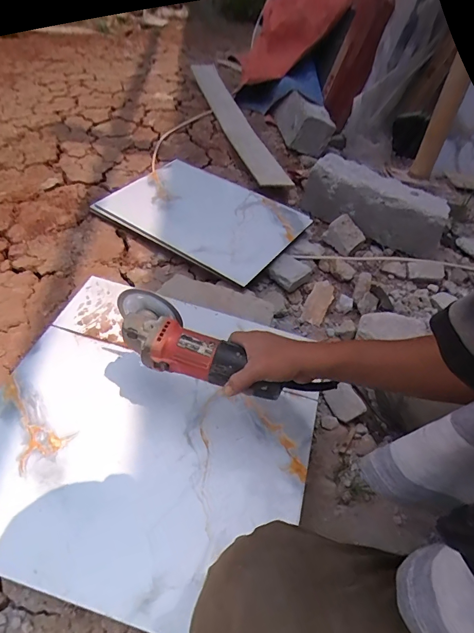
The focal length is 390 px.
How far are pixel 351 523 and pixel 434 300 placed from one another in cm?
66.6

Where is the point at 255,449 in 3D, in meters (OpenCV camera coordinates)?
(0.030, 0.210, 0.619)

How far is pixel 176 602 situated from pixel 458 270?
3.651 ft

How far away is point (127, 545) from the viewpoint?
19.90 inches

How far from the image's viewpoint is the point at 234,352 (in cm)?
54.4

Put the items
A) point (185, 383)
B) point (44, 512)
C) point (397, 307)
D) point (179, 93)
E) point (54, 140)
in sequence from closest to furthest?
point (44, 512), point (185, 383), point (397, 307), point (54, 140), point (179, 93)

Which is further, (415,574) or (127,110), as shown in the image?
(127,110)

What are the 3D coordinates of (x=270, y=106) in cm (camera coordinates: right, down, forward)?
(15.9, -100.7, 187.3)

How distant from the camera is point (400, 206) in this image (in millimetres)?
1138

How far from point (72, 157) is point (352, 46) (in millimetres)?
1202

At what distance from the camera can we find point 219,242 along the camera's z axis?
3.391 feet

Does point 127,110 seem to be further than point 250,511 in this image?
Yes

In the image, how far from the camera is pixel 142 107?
1.783m

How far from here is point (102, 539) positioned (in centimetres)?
50.2

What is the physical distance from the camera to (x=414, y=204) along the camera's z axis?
1.138 metres

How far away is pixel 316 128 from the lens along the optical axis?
1.576 metres

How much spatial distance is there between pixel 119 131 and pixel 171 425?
1.342m

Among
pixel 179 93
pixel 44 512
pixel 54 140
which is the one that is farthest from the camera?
pixel 179 93

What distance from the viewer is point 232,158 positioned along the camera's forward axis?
5.175 ft

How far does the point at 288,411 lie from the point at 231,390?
0.177 metres

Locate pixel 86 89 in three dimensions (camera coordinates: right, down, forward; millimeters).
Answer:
(-649, -976, 1681)

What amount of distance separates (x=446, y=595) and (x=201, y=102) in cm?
221.2

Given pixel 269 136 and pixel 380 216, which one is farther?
pixel 269 136
